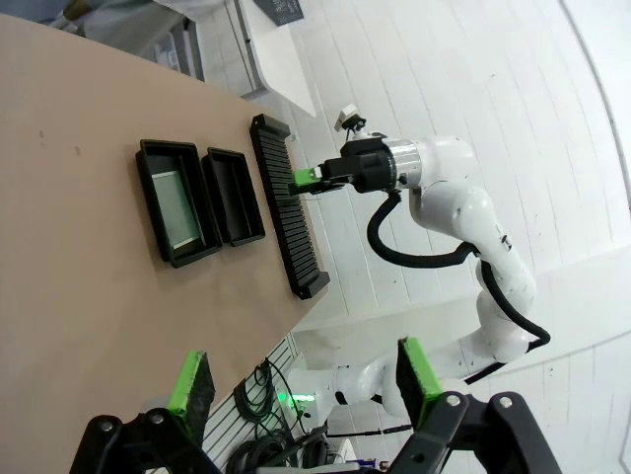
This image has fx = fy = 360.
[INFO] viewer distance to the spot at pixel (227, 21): 2.167 m
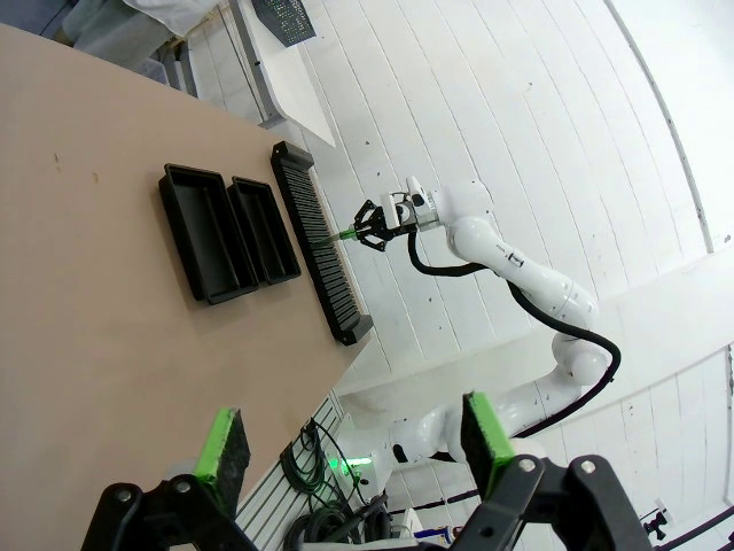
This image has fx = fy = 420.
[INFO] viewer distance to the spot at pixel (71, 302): 0.311 m
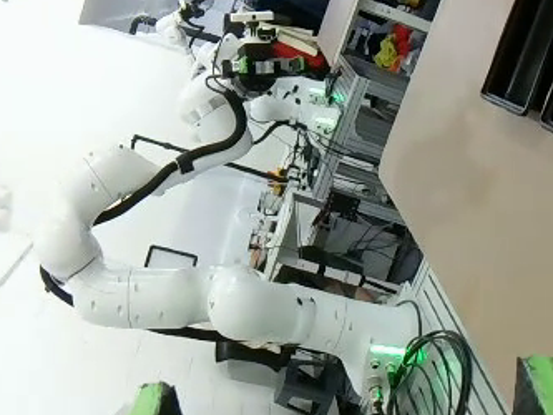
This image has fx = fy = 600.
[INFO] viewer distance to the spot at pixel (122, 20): 5.096 m
